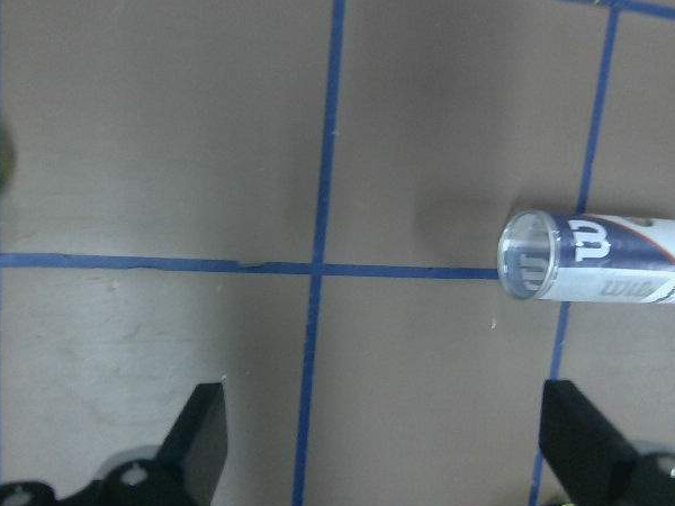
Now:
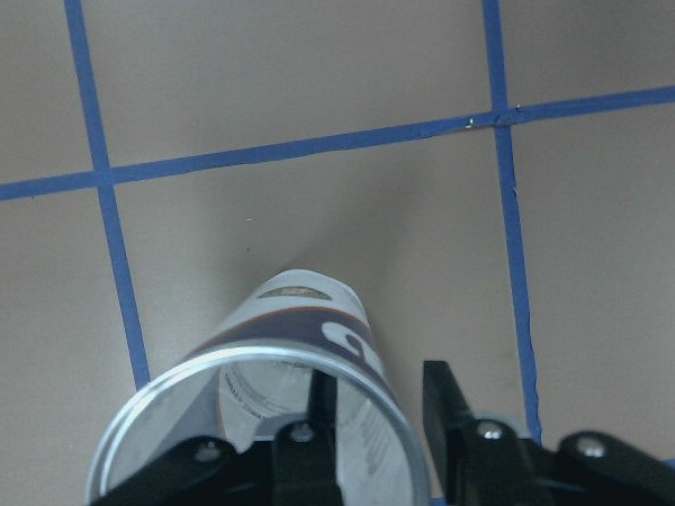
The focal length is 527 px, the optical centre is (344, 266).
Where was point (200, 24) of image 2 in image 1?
out of view
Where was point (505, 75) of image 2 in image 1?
out of view
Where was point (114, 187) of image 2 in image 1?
out of view
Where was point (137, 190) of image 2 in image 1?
out of view
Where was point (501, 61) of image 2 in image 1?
out of view
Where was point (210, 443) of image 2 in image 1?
on the gripper
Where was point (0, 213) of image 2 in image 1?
out of view
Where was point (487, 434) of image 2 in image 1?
on the gripper
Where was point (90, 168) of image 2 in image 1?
out of view
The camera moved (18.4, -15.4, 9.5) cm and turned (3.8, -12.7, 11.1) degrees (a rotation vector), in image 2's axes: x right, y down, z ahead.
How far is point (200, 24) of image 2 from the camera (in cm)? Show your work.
Same point in image 1: out of view, so can't triangulate
Depth by eye ≈ 30.5 cm
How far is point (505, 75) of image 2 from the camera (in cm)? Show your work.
Same point in image 1: out of view, so can't triangulate
Depth by eye ≈ 31.4 cm
